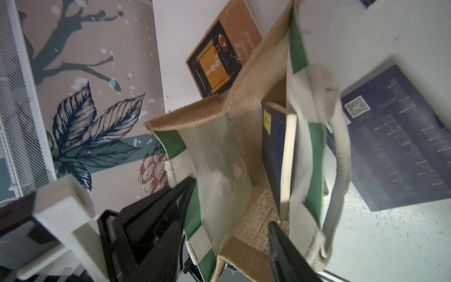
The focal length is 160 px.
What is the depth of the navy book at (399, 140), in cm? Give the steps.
Actual size: about 19.8 cm
Endpoints: (390, 68), (407, 205)
Size in pixels = sqrt((407 - 390)^2 + (205 - 68)^2) = 138 px
Depth = focal length * actual size / size in pixels = 160 * 19.8 / 138 = 23.0 cm
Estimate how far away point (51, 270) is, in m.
0.12
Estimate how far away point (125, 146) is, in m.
0.55
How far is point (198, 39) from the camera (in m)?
0.44
